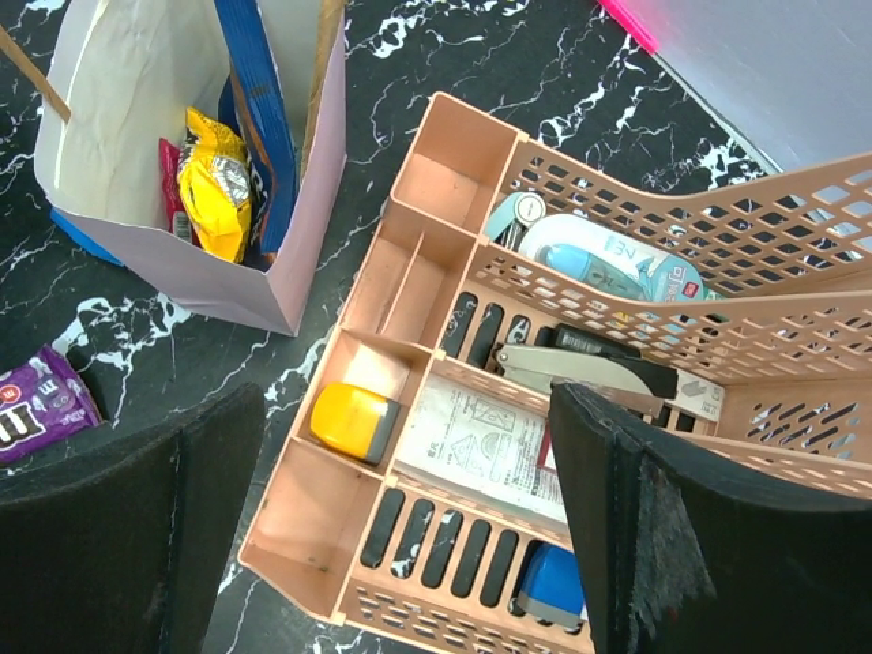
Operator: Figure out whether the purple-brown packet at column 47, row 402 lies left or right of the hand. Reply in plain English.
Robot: I'd say left.
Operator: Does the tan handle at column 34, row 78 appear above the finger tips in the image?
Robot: Yes.
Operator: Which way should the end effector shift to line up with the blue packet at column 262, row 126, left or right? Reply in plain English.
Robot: That's left.
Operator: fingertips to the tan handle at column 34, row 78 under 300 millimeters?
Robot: yes
